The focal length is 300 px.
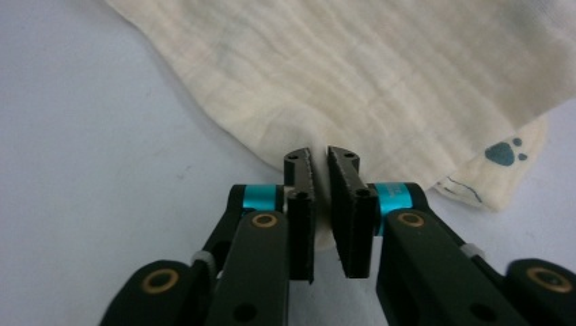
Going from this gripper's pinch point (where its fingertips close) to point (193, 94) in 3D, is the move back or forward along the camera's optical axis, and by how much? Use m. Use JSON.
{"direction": "forward", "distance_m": 0.019}

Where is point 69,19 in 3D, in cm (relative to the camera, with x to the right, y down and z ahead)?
(-11.4, -7.5, 15.3)

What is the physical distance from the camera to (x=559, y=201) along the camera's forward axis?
0.360 feet

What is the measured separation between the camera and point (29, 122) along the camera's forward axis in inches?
4.99

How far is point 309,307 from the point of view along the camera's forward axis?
96 millimetres

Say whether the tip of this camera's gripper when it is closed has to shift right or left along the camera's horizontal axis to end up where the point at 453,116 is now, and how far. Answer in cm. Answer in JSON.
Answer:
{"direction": "right", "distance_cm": 6.0}

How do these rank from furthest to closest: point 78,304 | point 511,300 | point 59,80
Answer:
point 59,80
point 78,304
point 511,300

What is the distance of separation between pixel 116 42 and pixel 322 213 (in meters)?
0.133

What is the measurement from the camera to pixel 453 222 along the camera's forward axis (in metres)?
0.107

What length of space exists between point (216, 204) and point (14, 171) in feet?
0.275

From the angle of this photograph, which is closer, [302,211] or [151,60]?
[302,211]

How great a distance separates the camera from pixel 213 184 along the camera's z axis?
4.49 inches

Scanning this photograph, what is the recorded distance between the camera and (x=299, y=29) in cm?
14.2

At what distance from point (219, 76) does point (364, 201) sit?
0.095 meters

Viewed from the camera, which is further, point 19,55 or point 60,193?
point 19,55

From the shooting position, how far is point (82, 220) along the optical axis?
10.9cm

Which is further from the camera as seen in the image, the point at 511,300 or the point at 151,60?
the point at 151,60

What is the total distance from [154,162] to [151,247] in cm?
3.4

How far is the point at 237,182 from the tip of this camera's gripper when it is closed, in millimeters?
28

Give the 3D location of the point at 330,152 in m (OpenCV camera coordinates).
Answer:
(0.014, -0.003, 0.094)

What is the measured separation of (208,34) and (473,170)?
0.442 feet

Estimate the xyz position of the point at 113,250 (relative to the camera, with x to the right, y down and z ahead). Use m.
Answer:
(-0.062, 0.031, 0.104)

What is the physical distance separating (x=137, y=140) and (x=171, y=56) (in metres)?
0.047

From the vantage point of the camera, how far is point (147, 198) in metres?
0.112

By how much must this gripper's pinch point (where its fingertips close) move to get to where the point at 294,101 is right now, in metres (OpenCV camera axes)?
(-0.006, -0.031, 0.006)

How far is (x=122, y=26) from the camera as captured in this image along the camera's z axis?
15.0 cm

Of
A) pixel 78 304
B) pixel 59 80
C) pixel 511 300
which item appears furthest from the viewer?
pixel 59 80
